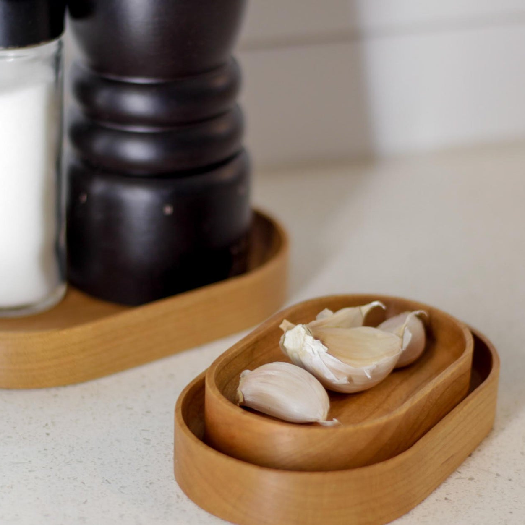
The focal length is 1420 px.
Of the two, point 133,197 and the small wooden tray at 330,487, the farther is point 133,197.
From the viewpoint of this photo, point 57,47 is 48 cm away.
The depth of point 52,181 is 50 cm.
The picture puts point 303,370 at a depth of 44 cm.
